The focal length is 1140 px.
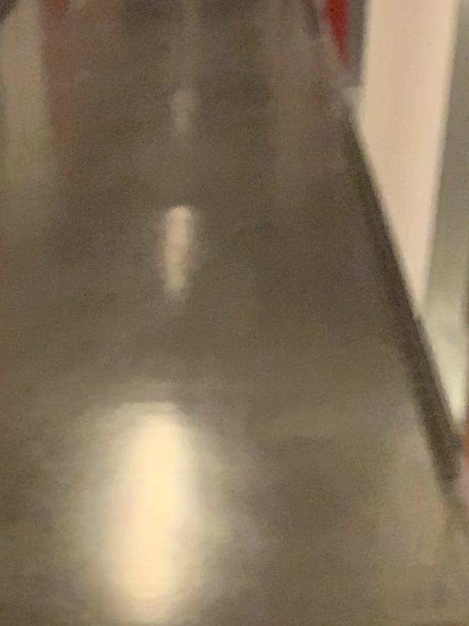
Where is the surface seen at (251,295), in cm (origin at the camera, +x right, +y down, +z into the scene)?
(4, -4, 294)

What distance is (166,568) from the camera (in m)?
1.99

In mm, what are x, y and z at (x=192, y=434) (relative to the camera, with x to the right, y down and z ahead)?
(-87, 254, 2373)

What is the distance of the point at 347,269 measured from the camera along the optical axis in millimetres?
3087

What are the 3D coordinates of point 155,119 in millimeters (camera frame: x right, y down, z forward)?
(-289, -703, 4182)

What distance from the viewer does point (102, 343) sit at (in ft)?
8.89

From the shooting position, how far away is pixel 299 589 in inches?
76.7

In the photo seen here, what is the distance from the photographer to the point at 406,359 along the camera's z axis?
2.64 m

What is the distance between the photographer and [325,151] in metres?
3.84

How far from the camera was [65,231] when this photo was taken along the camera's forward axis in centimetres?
329

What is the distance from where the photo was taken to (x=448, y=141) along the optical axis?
2064 millimetres

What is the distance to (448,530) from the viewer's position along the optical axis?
2059mm
